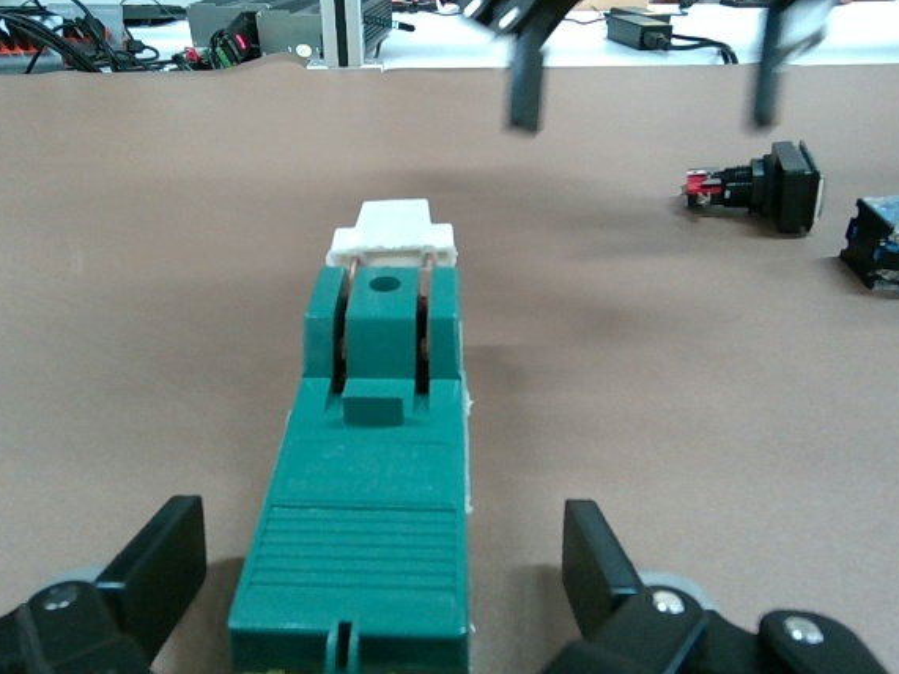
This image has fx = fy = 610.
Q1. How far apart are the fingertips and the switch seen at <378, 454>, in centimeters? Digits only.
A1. 4

